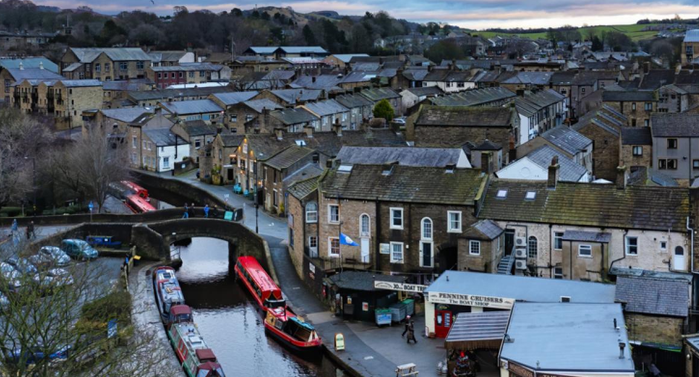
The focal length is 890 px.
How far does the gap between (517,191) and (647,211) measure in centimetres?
568

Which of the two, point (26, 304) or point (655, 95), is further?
point (655, 95)

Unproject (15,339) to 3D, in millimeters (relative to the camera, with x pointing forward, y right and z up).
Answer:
(21601, -8064, -3647)

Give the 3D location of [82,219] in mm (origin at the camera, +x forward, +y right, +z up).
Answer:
(54966, -16380, -1922)

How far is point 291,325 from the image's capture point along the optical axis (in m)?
36.1

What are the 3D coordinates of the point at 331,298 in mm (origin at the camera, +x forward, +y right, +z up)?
(39222, -809, -4847)

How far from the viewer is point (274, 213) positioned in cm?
5865

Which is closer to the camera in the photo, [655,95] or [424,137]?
[424,137]

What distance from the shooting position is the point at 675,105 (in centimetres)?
7492

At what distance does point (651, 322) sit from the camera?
29292 mm

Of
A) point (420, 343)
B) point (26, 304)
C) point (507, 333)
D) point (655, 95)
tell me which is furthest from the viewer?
point (655, 95)

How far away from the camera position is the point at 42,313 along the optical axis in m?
21.6

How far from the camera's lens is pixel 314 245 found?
42999mm

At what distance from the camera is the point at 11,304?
2104 cm

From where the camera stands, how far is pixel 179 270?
170ft

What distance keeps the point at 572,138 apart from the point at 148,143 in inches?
1512

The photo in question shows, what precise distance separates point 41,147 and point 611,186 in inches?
1972

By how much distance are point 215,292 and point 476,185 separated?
51.0ft

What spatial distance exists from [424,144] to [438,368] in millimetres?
28273

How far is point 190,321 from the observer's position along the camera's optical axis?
3786 centimetres

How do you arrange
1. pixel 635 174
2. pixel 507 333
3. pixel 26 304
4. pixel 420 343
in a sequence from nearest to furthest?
pixel 26 304, pixel 507 333, pixel 420 343, pixel 635 174

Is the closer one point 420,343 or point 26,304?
point 26,304

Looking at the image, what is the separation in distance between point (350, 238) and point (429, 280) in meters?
5.03
